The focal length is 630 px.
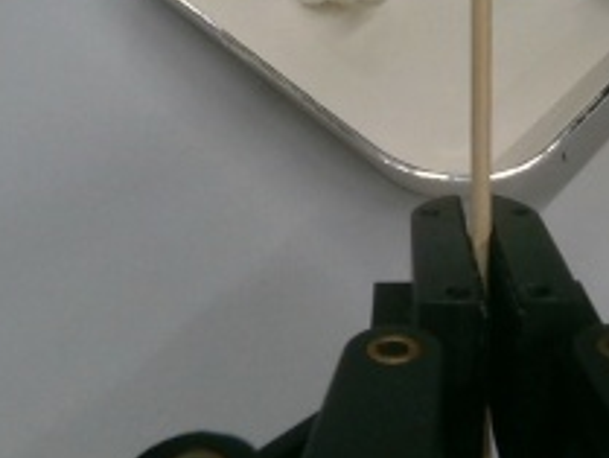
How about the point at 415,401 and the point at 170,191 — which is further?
the point at 170,191

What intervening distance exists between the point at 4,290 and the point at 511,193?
12.0cm

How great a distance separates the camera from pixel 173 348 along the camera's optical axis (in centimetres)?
14.2

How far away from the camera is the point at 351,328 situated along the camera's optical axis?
141mm

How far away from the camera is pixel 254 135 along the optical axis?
0.555ft

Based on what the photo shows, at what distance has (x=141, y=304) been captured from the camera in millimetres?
147

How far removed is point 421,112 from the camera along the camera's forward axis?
16.7 centimetres

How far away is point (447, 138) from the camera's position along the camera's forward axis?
0.163 m

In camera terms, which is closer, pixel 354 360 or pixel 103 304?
pixel 354 360

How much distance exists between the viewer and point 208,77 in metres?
0.180

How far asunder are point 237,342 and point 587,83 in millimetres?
118

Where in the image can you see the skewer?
(482, 39)

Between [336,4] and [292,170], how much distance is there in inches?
2.34

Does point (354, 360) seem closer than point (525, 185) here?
Yes

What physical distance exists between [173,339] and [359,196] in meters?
0.054

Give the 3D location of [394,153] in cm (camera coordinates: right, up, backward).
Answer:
(2.4, 2.0, -16.1)

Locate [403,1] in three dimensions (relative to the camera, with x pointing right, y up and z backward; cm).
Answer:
(3.0, 6.9, -18.8)

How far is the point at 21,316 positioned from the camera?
0.148 meters
